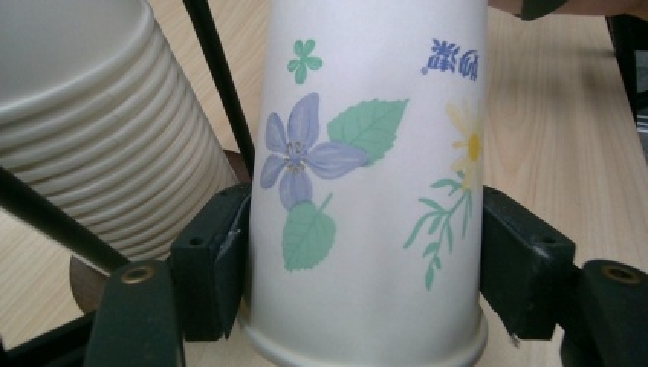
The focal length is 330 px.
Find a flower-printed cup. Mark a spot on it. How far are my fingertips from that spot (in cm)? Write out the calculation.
Where the fingertips would meet: at (354, 202), depth ≈ 11.2 cm
Flower-printed cup: at (362, 289), depth ≈ 5.0 cm
Ahead = object depth − fingertip depth = 5.0 − 11.2 = -6.2 cm
Right of the fingertips ≈ -0.5 cm
Down from the fingertips ≈ 1.0 cm
Straight-line distance = √(ahead² + right² + down²) = √((-6.2)² + (-0.5)² + 1.0²) = 6.3 cm
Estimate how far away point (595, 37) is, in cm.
27.0
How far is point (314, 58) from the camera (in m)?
0.054
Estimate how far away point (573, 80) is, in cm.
23.7
